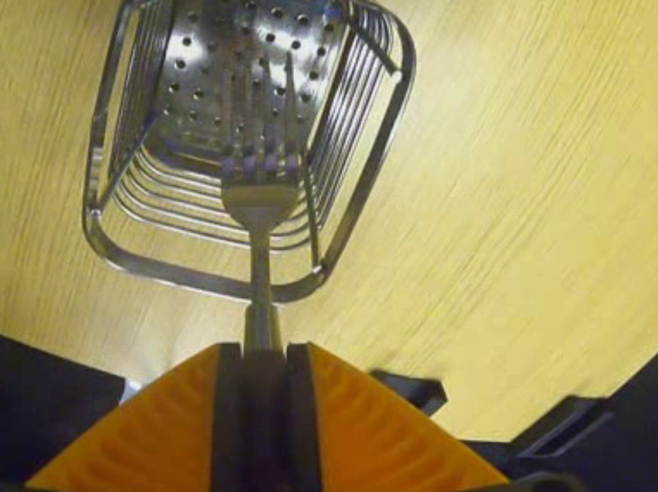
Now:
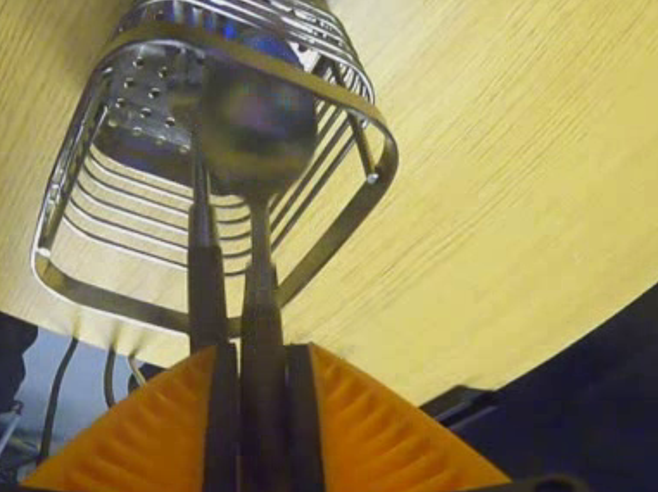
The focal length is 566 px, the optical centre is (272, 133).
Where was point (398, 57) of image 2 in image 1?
[422, 31]
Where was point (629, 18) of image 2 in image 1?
out of view
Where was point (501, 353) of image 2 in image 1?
[608, 348]
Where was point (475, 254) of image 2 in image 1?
[557, 234]
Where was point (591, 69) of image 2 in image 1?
[615, 14]
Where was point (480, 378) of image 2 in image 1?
[591, 383]
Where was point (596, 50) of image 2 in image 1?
out of view
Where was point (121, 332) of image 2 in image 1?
hidden
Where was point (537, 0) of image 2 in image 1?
out of view
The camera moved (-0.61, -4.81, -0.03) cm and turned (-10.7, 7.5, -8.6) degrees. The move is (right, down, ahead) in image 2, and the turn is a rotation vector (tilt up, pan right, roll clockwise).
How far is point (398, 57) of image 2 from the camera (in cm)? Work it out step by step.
Match in image 1: (422, 31)
Lens distortion: too large to triangulate
Estimated depth: about 22.0 cm
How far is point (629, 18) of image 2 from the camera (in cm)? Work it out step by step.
Match in image 1: out of view, so can't triangulate
Estimated depth: about 20.8 cm
